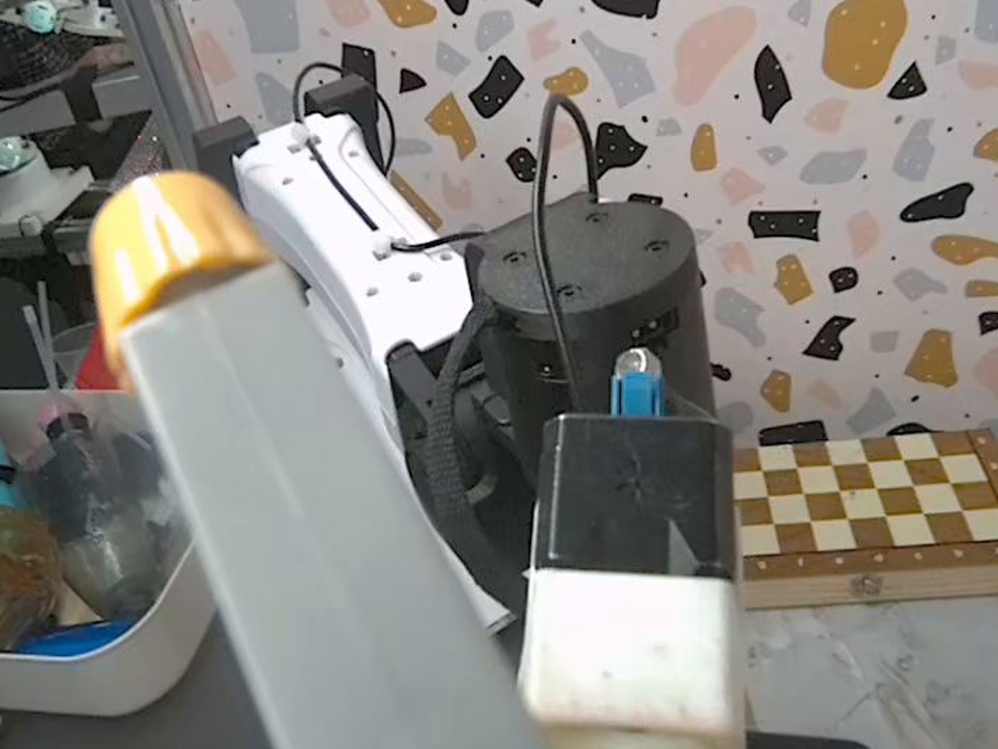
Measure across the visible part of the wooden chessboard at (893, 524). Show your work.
Actual span ≈ 12.1 cm
Edge pixels: (889, 436), (898, 598)
Apparent span = √((898 − 889)² + (598 − 436)²) = 162 px
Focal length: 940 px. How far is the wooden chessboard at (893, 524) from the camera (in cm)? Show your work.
Depth = focal length × actual span / apparent span = 940 × 12.1 / 162 = 70.2 cm
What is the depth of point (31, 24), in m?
0.762
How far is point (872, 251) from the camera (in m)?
0.714
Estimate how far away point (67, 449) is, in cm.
75.1
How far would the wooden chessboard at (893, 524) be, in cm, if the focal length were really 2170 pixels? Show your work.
Depth = focal length × actual span / apparent span = 2170 × 12.1 / 162 = 162.1 cm
